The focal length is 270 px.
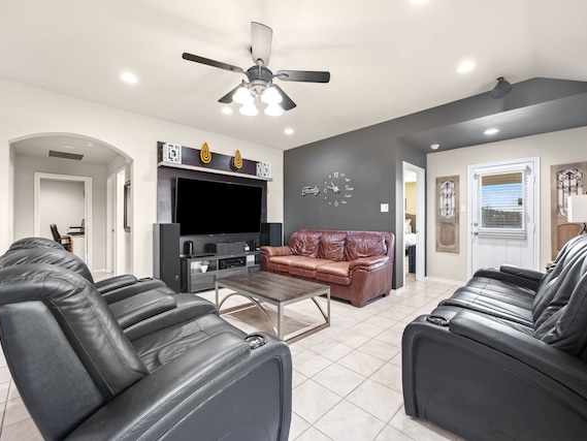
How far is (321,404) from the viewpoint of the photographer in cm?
172

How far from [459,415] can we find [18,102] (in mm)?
5068

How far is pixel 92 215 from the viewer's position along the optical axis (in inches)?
253

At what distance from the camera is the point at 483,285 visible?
2.41 meters

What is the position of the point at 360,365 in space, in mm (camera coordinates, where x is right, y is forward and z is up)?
(555, 2161, -1184)

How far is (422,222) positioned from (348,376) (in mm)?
3769

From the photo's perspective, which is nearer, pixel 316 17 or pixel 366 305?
pixel 316 17

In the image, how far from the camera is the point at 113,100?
145 inches

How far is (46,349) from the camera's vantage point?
0.78 m

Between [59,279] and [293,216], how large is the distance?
16.8ft

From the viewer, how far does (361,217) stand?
467 cm

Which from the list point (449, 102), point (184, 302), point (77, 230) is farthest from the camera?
point (77, 230)

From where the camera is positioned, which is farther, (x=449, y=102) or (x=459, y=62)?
(x=449, y=102)

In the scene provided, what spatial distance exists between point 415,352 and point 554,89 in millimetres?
3326

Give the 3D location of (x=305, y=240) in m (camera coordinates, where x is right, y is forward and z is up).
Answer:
(0.25, 5.10, -0.38)

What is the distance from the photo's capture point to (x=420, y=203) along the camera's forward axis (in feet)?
16.4

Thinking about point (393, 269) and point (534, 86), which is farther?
point (393, 269)

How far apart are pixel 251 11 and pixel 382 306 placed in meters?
3.52

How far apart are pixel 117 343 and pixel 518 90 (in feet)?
14.0

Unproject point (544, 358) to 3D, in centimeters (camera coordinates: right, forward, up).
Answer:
(106, 108, -58)

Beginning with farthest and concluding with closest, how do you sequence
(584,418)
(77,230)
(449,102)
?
(77,230)
(449,102)
(584,418)

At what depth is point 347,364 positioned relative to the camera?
85.9 inches

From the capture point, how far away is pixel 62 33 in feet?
7.89
